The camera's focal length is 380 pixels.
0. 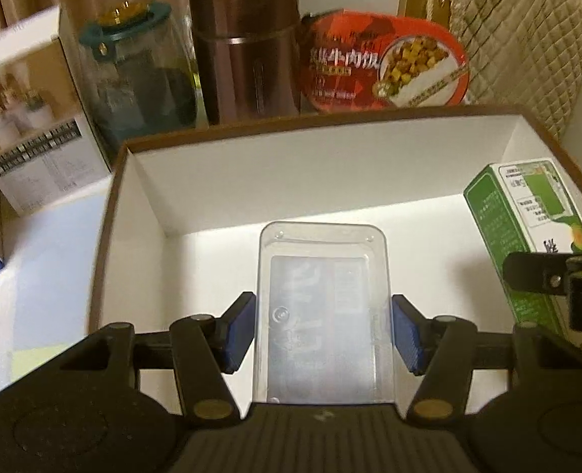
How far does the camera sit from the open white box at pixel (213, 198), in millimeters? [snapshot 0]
In camera coordinates, the open white box at pixel (213, 198) has a depth of 311mm.
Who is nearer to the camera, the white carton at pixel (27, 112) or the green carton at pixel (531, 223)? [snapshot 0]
For the white carton at pixel (27, 112) versus the green carton at pixel (531, 223), closer to the camera is the green carton.
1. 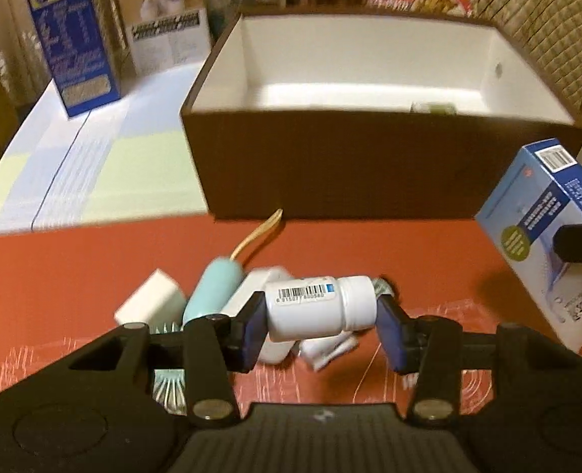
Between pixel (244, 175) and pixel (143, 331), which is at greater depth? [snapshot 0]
Of the pair pixel (244, 175) and pixel (143, 331), the one farther out is pixel (244, 175).
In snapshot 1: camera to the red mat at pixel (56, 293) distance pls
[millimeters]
The red mat at pixel (56, 293) lies at roughly 306mm from the camera.
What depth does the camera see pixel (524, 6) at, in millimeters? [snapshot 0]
In camera coordinates, pixel (524, 6) has a depth of 414mm.
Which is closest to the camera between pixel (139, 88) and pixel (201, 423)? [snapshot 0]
Between pixel (139, 88) and pixel (201, 423), the one that comes first in depth is pixel (201, 423).
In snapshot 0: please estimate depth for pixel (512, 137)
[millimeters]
The distance from the camera to pixel (512, 137) is 298mm.
